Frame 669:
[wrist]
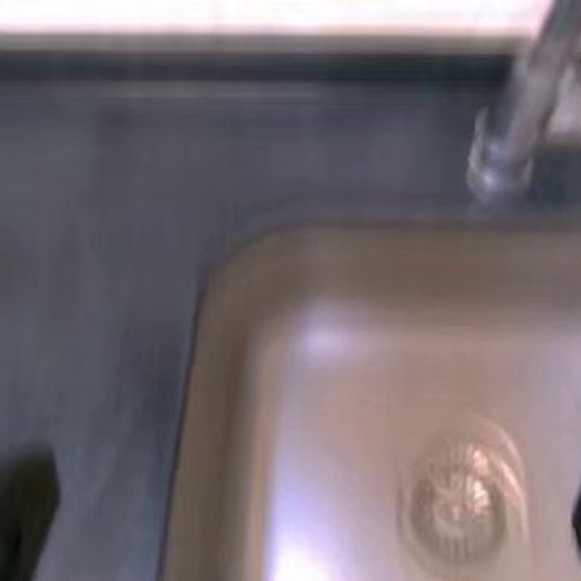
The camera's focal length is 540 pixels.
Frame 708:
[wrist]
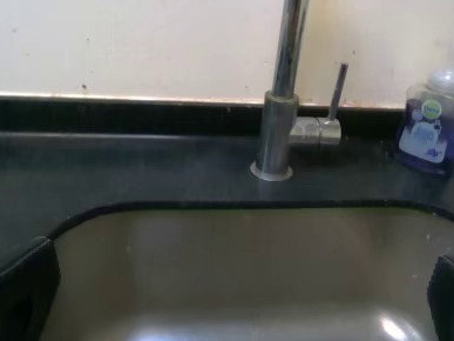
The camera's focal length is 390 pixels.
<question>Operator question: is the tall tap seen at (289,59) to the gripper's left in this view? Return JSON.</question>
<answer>{"value": false}</answer>
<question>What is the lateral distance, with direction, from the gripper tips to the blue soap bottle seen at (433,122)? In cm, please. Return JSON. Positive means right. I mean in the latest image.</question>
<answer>{"right_cm": 22.2}</answer>
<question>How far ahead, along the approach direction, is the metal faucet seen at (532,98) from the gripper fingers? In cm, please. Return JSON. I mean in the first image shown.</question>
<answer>{"value_cm": 28.7}</answer>
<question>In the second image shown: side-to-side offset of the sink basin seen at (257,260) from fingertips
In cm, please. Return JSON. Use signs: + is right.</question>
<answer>{"right_cm": 1.0}</answer>
